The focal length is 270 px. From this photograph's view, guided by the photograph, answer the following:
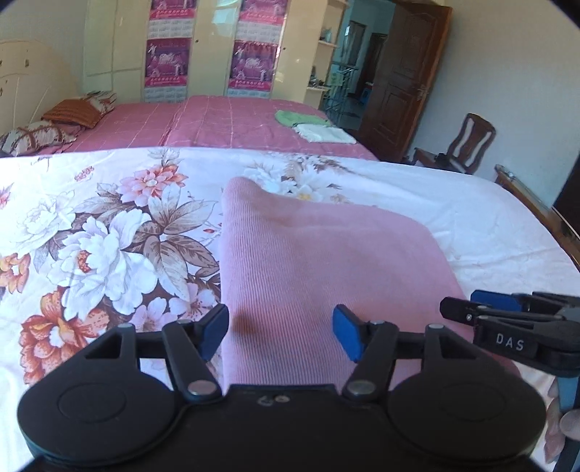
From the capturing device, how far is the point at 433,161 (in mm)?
1900

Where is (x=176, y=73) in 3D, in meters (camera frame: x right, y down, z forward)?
(-0.877, -1.411, 1.781)

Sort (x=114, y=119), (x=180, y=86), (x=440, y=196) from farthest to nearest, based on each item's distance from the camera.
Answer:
(x=180, y=86) → (x=114, y=119) → (x=440, y=196)

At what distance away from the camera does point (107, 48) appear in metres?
1.407

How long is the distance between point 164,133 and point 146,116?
380mm

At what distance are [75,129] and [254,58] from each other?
1.532 meters

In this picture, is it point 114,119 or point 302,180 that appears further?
point 114,119

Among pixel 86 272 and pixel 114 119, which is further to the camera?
pixel 114 119

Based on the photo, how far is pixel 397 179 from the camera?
0.446 meters

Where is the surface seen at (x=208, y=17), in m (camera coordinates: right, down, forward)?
(-0.592, -1.802, 1.512)

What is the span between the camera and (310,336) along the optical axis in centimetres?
14.8

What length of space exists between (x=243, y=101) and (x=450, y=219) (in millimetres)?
1576

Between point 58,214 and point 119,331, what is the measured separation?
0.930ft

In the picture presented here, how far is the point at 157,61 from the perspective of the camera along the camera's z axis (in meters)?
1.654

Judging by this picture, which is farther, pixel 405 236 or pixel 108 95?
pixel 108 95

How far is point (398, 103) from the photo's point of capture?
249.4 cm

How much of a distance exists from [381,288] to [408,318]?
3.2 cm

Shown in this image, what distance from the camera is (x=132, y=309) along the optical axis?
0.634 feet

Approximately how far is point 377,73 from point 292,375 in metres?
3.589

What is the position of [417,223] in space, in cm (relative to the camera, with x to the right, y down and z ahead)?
(16.1, -2.5, 29.3)

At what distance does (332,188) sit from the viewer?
1.245 feet

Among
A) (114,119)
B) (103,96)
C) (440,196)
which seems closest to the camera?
(440,196)

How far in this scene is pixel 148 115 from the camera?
4.367 ft
